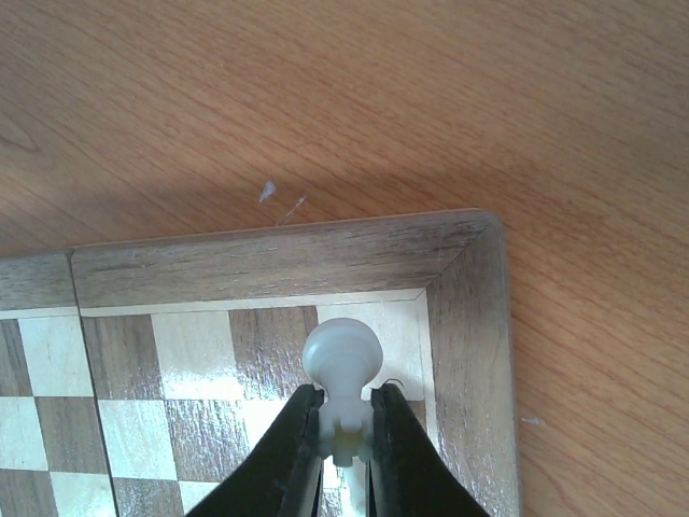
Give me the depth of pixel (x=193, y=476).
14.7 centimetres
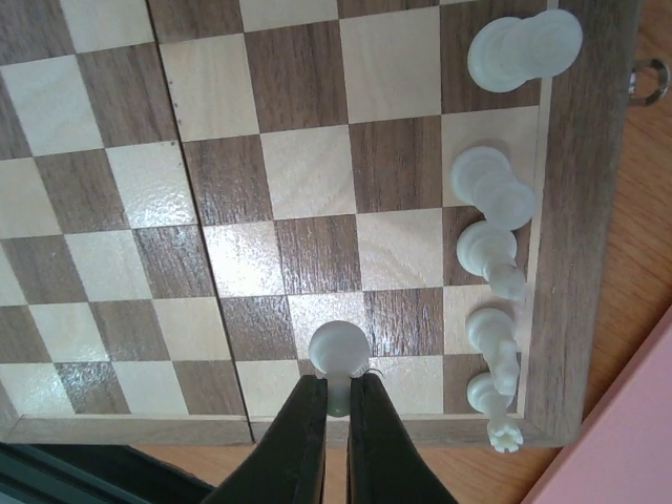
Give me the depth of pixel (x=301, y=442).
6.1 centimetres
